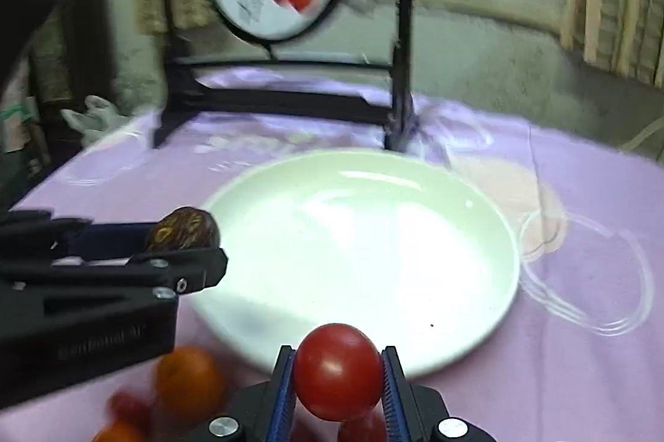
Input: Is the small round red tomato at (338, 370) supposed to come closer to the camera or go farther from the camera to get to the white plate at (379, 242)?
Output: farther
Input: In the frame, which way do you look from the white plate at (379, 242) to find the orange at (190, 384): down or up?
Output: down
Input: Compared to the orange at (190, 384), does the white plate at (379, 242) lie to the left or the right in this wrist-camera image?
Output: right
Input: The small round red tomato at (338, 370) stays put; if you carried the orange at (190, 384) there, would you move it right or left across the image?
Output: right
